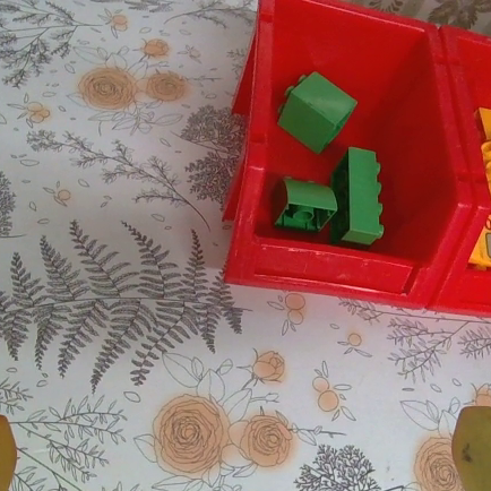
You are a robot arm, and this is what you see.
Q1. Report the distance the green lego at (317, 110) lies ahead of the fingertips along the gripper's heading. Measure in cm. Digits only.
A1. 24.3

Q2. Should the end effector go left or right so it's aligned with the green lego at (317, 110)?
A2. right

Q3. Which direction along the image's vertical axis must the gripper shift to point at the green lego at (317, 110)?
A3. up

